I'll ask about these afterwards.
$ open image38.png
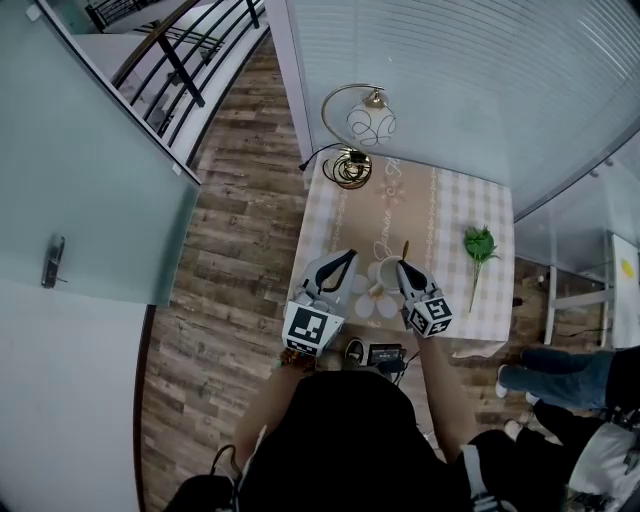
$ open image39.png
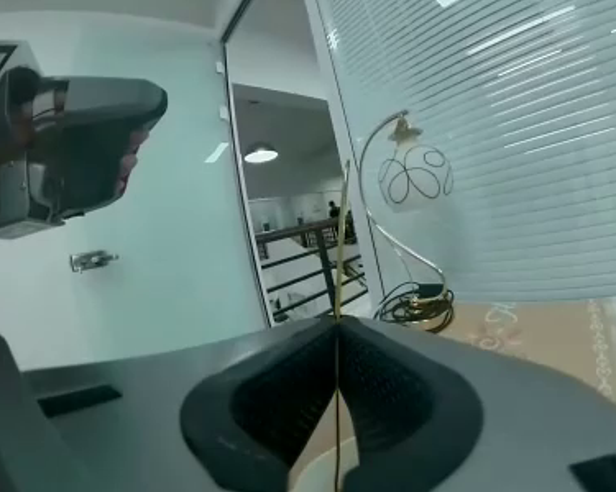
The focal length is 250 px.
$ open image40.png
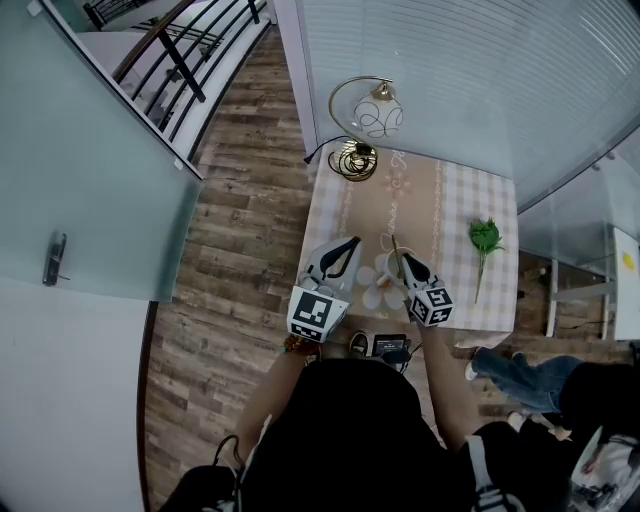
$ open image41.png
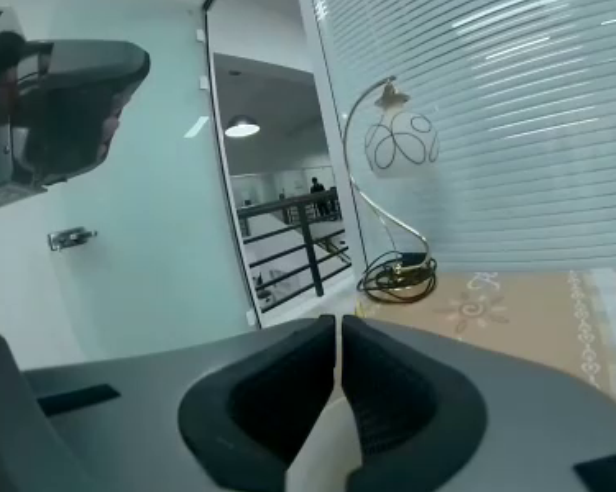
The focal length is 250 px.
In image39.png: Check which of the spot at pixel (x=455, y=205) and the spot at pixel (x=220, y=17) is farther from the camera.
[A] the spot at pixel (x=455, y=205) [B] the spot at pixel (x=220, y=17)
[B] the spot at pixel (x=220, y=17)

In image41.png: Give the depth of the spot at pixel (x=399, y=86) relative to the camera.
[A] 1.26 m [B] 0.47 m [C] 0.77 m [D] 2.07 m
[B] 0.47 m

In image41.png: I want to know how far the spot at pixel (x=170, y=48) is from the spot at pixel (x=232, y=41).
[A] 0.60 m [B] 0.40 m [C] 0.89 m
[A] 0.60 m

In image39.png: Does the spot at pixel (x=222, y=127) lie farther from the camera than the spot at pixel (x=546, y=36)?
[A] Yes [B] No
[A] Yes

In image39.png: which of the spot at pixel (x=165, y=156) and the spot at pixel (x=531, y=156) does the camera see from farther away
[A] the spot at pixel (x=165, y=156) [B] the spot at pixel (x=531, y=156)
[A] the spot at pixel (x=165, y=156)

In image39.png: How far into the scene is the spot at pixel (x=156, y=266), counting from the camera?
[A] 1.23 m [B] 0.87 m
[A] 1.23 m

